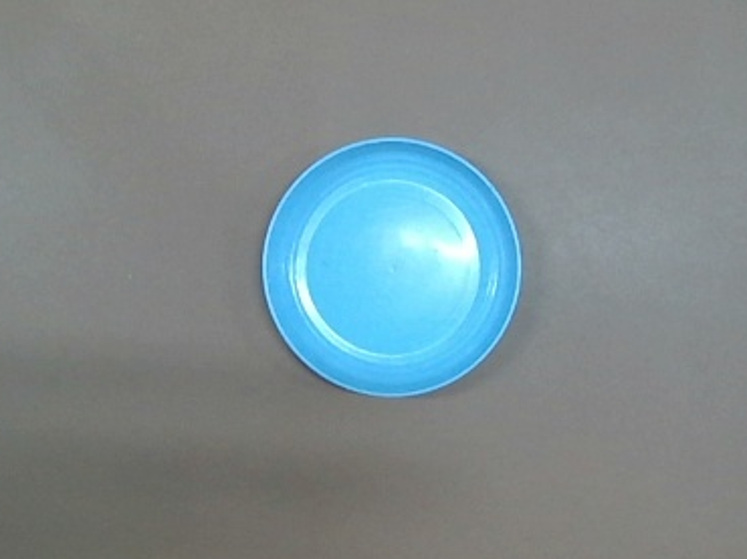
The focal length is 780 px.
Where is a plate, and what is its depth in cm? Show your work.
Location: (392, 249)
Edge pixels: (391, 138), (391, 396)
Size in the image = 396 − 138 = 258 px
Physical size ≈ 19.8 cm
Depth = focal length × physical size / size in the image = 780 × 19.8 / 258 = 59.9 cm
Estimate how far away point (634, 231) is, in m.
0.62
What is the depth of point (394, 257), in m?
0.61
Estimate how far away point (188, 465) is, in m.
0.63
